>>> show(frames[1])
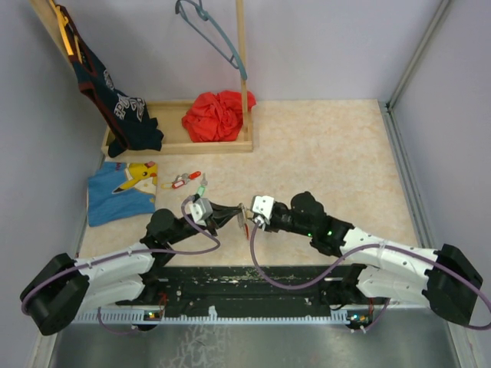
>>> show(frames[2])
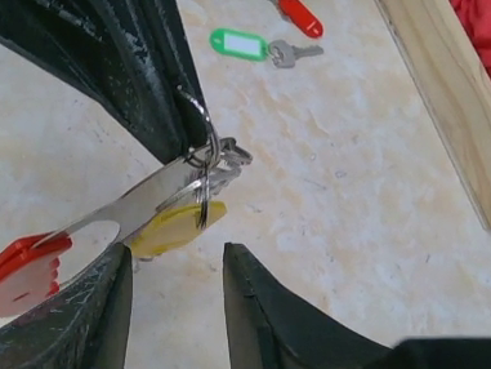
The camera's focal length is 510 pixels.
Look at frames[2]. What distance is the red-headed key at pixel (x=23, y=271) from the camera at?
~5.2 inches
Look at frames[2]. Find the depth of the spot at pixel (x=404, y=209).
~15.9 inches
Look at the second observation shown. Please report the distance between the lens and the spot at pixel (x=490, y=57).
~17.3 inches
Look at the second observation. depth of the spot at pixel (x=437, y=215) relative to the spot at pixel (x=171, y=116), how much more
~11.4 inches
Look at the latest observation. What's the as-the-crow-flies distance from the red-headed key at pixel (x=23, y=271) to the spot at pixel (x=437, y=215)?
~13.8 inches
